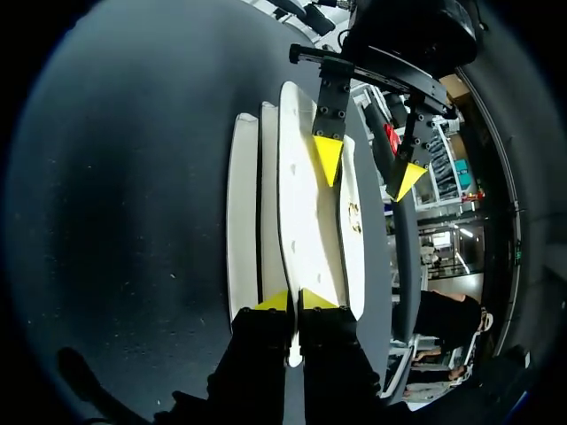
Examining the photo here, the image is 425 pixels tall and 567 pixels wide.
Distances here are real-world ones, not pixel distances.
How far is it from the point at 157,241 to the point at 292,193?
0.09 m

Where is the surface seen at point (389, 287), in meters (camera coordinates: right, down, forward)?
(0.260, 0.184, 0.437)

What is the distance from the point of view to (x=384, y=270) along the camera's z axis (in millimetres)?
410

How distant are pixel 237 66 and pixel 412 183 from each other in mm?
225

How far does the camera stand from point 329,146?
0.13 m

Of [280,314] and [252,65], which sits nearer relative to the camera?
[280,314]

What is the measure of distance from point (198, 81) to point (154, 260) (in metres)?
0.16

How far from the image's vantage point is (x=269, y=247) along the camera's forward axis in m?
0.12

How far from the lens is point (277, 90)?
207 millimetres

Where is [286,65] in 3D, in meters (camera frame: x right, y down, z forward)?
(-0.012, -0.263, 0.239)

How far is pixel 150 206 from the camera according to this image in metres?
0.09

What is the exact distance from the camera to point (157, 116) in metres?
0.09

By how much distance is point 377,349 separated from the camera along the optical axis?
0.35 meters

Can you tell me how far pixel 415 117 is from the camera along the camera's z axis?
11.1 centimetres

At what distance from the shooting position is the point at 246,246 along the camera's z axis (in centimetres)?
13.4

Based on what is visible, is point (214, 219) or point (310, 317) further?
point (214, 219)

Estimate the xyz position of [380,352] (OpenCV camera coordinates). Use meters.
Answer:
(0.232, 0.357, 0.366)

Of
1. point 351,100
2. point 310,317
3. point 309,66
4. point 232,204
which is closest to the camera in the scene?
point 310,317

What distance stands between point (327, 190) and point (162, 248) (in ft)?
0.42

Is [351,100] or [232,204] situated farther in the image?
[351,100]

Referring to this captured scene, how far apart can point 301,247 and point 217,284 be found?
6.5 cm

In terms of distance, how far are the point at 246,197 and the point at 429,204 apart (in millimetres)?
2615

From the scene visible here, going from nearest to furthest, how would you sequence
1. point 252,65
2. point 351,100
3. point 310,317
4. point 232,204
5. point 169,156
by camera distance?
point 310,317, point 169,156, point 232,204, point 252,65, point 351,100
